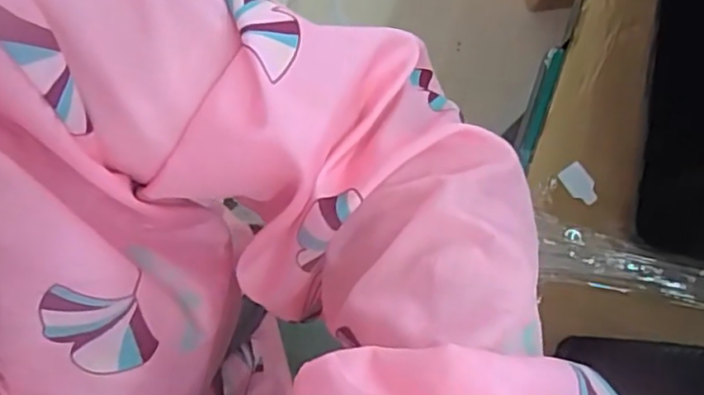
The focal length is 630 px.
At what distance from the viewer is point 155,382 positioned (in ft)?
0.729

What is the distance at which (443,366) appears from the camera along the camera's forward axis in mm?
158

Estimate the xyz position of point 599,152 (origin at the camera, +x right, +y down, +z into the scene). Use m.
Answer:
(0.167, -0.031, 0.434)

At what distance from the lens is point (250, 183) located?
221mm

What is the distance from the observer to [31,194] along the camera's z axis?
0.164 m

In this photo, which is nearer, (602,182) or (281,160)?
(281,160)

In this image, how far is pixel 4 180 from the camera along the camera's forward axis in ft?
0.520

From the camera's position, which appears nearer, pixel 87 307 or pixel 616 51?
pixel 87 307

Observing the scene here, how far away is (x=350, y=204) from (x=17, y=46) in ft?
0.354

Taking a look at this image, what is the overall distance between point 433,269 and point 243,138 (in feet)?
0.227

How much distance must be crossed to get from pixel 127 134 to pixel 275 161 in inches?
1.79

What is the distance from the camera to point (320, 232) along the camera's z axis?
215 millimetres

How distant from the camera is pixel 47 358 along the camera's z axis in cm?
19.8

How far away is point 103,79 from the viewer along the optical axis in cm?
17.6

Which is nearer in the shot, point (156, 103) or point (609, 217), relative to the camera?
point (156, 103)

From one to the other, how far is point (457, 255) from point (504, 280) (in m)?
0.015

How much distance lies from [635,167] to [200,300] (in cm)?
31.8

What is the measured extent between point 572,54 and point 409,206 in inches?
11.64

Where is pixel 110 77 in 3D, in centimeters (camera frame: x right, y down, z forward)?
(-7.0, -3.5, 17.7)

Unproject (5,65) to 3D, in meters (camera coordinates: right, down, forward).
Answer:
(-0.087, -0.033, 0.153)

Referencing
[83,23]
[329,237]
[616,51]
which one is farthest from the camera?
[616,51]

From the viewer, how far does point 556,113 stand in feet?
1.444

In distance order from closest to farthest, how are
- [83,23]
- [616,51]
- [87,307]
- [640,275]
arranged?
[83,23] < [87,307] < [640,275] < [616,51]
